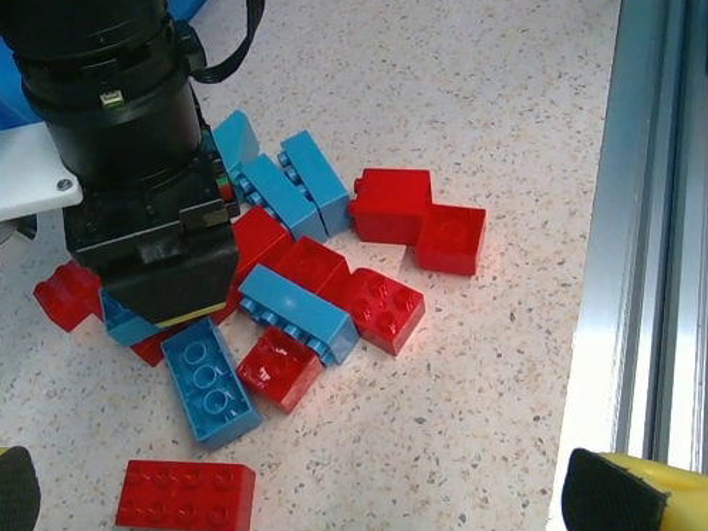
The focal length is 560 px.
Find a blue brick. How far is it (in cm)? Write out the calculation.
Location: (216, 405)
Edge pixels: (182, 332), (233, 439)
Apparent size = √((233 - 182)² + (439 - 332)²) = 119 px
Physical size ≈ 6.6 cm
Depth = focal length × physical size / apparent size = 560 × 6.6 / 119 = 31.1 cm
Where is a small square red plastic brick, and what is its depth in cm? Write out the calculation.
Location: (451, 241)
Edge pixels: (445, 271), (455, 207)
Apparent size = √((455 - 445)² + (271 - 207)²) = 65 px
Physical size ≈ 3.5 cm
Depth = focal length × physical size / apparent size = 560 × 3.5 / 65 = 30.2 cm
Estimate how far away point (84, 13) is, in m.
0.163
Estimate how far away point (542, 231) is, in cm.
30.9
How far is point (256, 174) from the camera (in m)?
0.347
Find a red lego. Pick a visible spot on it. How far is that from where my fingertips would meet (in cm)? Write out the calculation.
Where the fingertips would meet: pixel (298, 480), depth ≈ 9.3 cm
Red lego: pixel (167, 497), depth ≈ 26.8 cm
Ahead = object depth - fingertip depth = 26.8 - 9.3 = 17.5 cm
Right of the fingertips ≈ -6.2 cm
Down from the fingertips ≈ 7.3 cm
Distance = √(ahead² + right² + down²) = √(17.5² + (-6.2)² + 7.3²) = 19.9 cm
